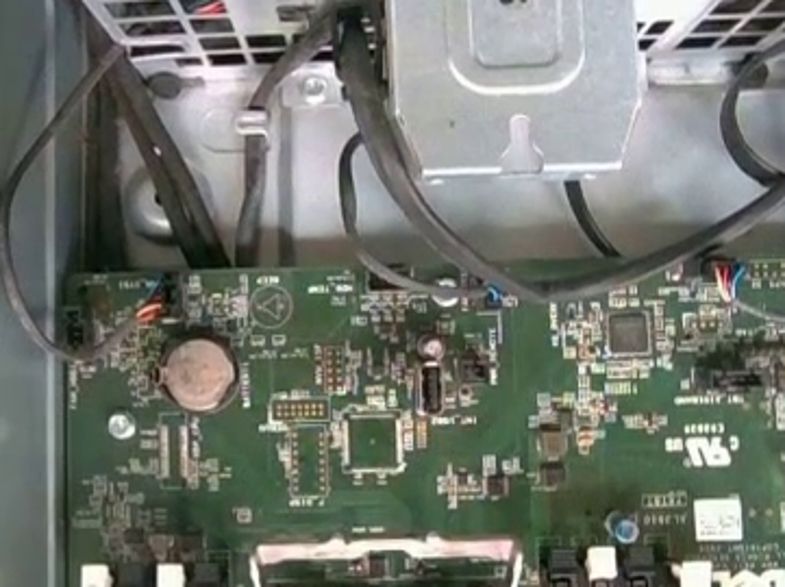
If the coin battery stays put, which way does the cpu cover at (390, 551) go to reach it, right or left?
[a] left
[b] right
a

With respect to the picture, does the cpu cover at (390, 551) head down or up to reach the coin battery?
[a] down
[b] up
b

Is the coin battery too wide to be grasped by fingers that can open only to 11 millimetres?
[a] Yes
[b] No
a

